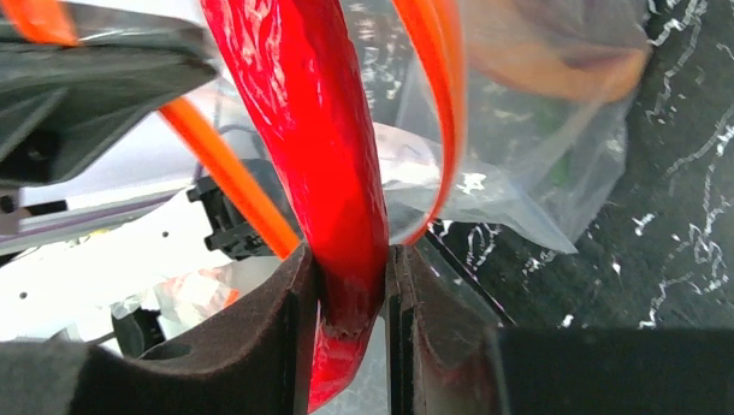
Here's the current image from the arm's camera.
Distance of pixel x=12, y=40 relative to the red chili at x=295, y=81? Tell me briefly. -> The distance from the red chili at x=295, y=81 to pixel x=12, y=40 is 7.6 cm.
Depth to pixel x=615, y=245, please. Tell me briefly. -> Measured from the camera, pixel x=615, y=245 is 31.7 cm away.
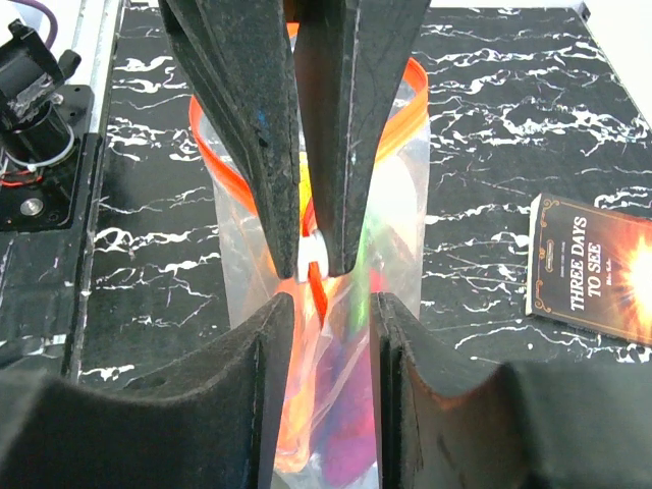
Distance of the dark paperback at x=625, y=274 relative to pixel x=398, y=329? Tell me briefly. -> The distance from pixel x=398, y=329 to the dark paperback at x=625, y=274 is 46.1 cm.
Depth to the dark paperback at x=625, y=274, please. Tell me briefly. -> Measured from the camera, the dark paperback at x=625, y=274 is 45.0 cm away.
